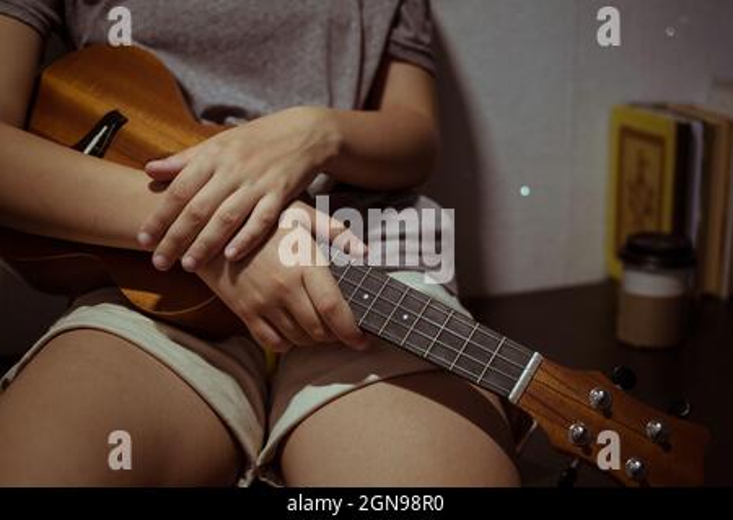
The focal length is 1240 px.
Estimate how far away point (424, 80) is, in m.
1.171
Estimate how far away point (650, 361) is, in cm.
133.0
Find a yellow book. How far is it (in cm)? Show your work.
Pixel: (642, 176)
Edges: (618, 277), (650, 110)
Size in the image = √((650 − 618)² + (277 − 110)²) = 170 px
Real size ≈ 21.0 cm
Distance from the camera = focal length × real size ÷ size in the image = 1240 × 21.0 ÷ 170 = 153.2 cm
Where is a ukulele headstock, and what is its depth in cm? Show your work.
Pixel: (613, 423)
Edges: (528, 387), (702, 471)
Size in the image = √((702 − 528)² + (471 − 387)²) = 193 px
Real size ≈ 13.8 cm
Distance from the camera = focal length × real size ÷ size in the image = 1240 × 13.8 ÷ 193 = 88.7 cm
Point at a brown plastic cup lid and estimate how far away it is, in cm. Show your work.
Pixel: (658, 251)
Edges: (619, 251), (694, 253)
Size in the image = √((694 − 619)² + (253 − 251)²) = 75 px
Real size ≈ 8.3 cm
Distance from the camera = focal length × real size ÷ size in the image = 1240 × 8.3 ÷ 75 = 137.2 cm
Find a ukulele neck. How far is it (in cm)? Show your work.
Pixel: (435, 331)
Edges: (331, 271), (528, 382)
Size in the image = √((528 − 331)² + (382 − 271)²) = 226 px
Real size ≈ 16.5 cm
Distance from the camera = focal length × real size ÷ size in the image = 1240 × 16.5 ÷ 226 = 90.5 cm
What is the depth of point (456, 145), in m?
1.468
